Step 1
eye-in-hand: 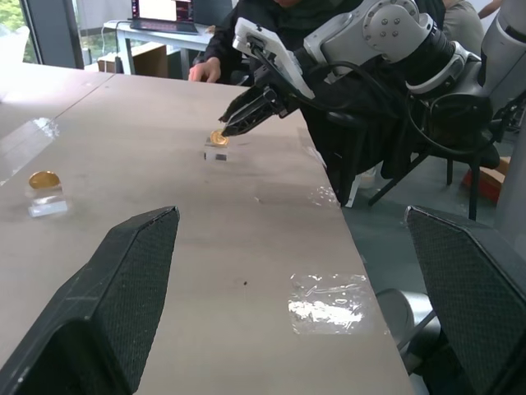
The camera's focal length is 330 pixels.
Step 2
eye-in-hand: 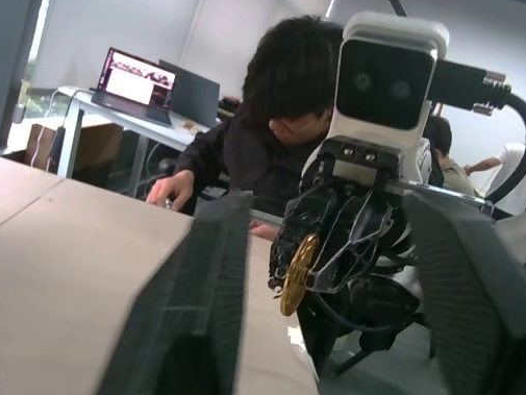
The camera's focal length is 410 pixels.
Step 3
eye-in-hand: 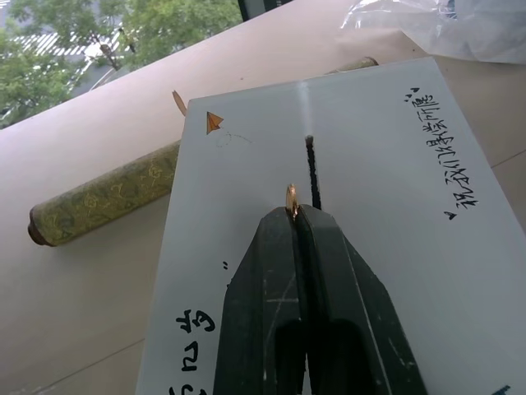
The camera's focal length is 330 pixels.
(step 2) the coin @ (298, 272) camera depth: 0.136 meters.
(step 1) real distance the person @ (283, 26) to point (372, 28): 0.621 meters.
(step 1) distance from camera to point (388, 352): 0.207 meters.
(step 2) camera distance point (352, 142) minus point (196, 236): 0.118 meters.
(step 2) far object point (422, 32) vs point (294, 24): Point (294, 24).
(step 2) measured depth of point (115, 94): 1.570 meters.
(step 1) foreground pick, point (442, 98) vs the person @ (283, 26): Point (442, 98).
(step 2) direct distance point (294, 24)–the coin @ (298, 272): 0.772 meters.
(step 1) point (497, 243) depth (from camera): 0.069 meters.
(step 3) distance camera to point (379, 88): 0.140 meters.
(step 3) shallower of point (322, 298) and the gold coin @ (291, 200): Point (322, 298).
